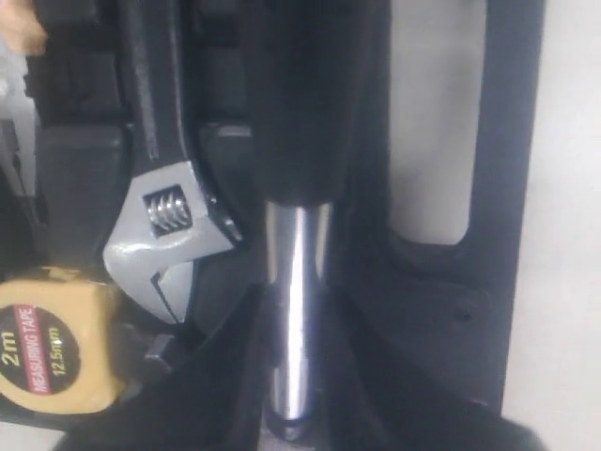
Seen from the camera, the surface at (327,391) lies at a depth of 10 centimeters.
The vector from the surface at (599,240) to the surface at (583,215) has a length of 1 centimeter.
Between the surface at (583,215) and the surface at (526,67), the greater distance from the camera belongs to the surface at (583,215).
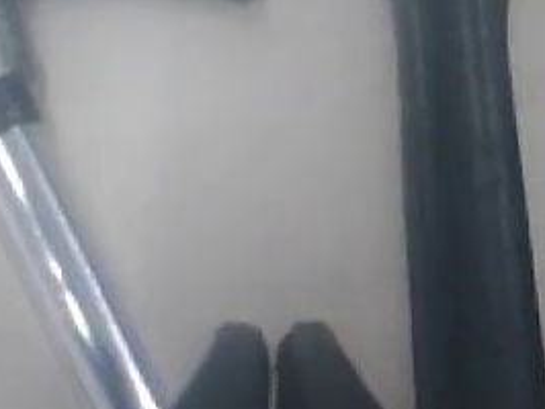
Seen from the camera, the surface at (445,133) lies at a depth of 18 centimeters.
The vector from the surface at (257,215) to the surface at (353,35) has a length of 4 centimeters.
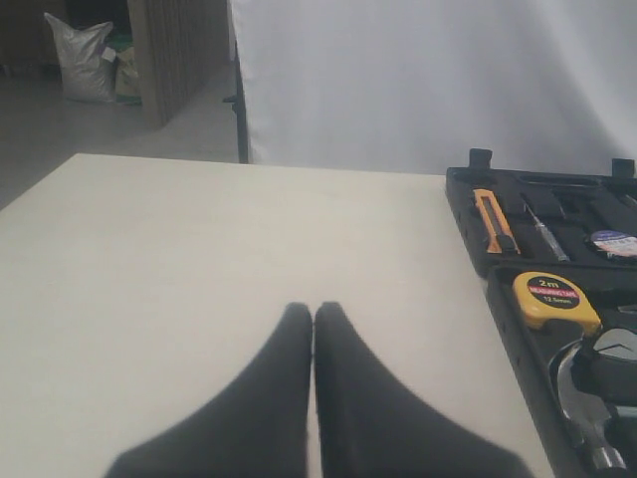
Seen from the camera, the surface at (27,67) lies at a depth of 262 centimeters.
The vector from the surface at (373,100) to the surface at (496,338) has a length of 65 centimeters.
